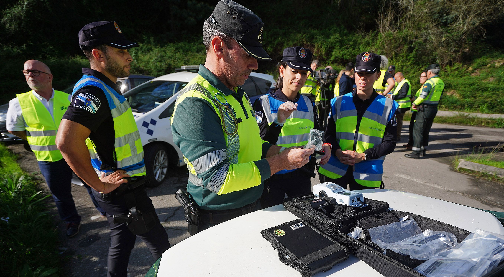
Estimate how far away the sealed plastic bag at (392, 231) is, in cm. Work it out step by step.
Endpoints: (371, 240), (420, 227)
True size ≈ 22.9 cm
Apparent size = √((420 − 371)² + (240 − 227)²) = 51 px
Focal length ≈ 250 px
Distance = focal length × true size ÷ apparent size = 250 × 22.9 ÷ 51 = 112.3 cm
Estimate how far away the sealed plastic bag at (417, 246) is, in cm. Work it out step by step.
Endpoints: (386, 248), (457, 242)
True size ≈ 29.9 cm
Apparent size = √((457 − 386)² + (248 − 242)²) = 71 px
Distance = focal length × true size ÷ apparent size = 250 × 29.9 ÷ 71 = 105.3 cm
